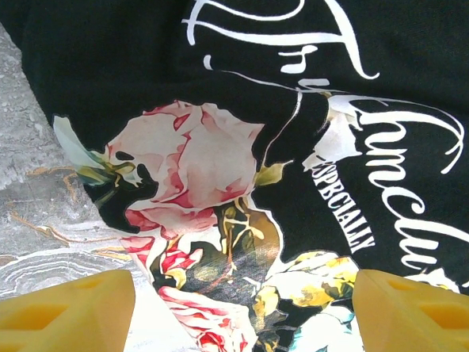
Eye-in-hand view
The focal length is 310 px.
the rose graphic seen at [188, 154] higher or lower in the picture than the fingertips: higher
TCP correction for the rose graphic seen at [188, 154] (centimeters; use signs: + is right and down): -2.0, -2.9
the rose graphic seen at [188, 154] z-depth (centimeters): 11.0
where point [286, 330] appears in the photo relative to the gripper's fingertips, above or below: below
